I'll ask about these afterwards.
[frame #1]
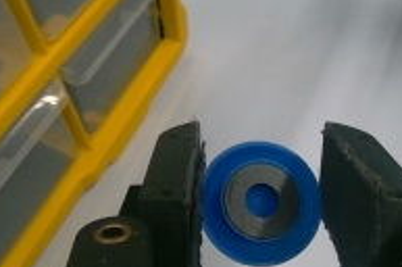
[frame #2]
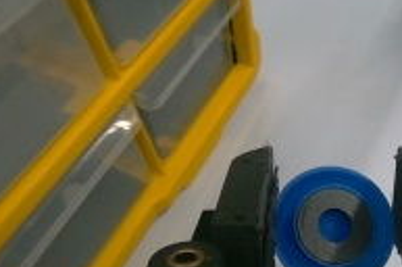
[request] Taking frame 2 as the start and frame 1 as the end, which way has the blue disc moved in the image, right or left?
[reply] left
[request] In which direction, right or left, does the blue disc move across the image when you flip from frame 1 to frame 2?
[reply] right
